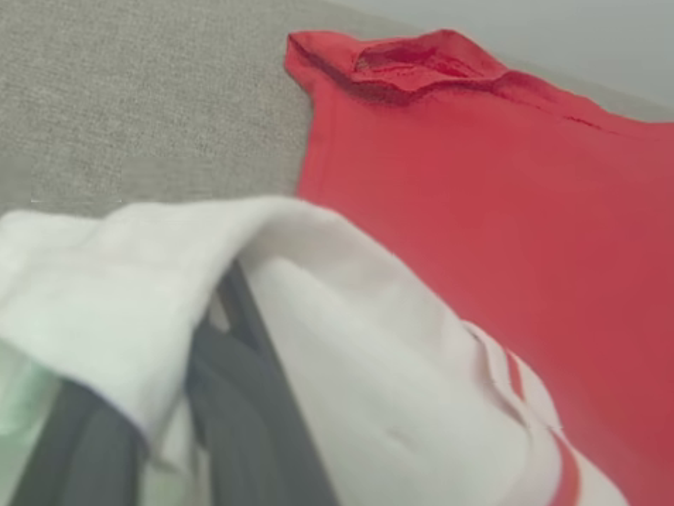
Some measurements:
Prompt: Please compute the straight-line distance between the spot at (37, 51) and the spot at (442, 208). Measure in cm. Round it. Digits only.
Response: 17

Prompt: whether the spot at (442, 208) is farther from the viewer than the spot at (167, 13)
Response: nope

Prompt: Find the distance between the spot at (0, 129) and the camera. Measure in cm. Round it. Digits only.
Response: 21

Prompt: Estimate the camera's range to the spot at (522, 317). Measure in cm. Round it. Digits only.
Response: 24

Prompt: How far is the spot at (257, 137) from me, looking through this camera, in cm? Round it. Digits only.
Response: 26

Prompt: Tell me the distance from the viewpoint to the spot at (37, 51). Measure in cm. Round it. Digits only.
Response: 25

